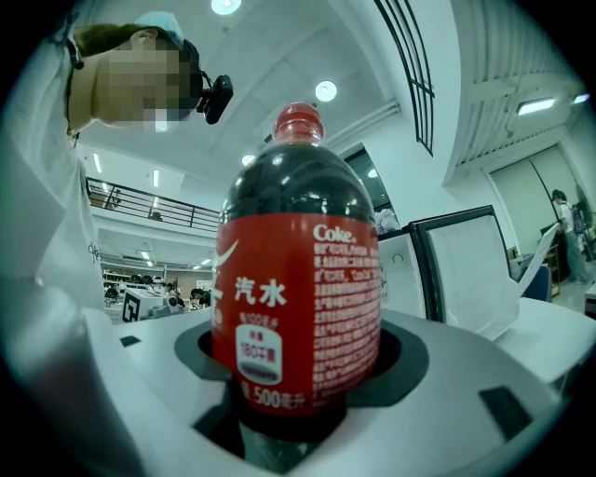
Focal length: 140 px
**Please tell me whether the spot at <353, 140> or the bottle seen at <298, 280> is farther from the camera.**
The spot at <353, 140>.

**The spot at <188, 273> and the spot at <176, 220>: which of them is farther from the lens?**
The spot at <188, 273>.

**Along the viewing direction, how far away is the spot at <247, 353>? (Unit: meters)**
Roughly 0.04 m.

**Range to the spot at <220, 197>? (Unit: meters)**
Roughly 4.52 m.

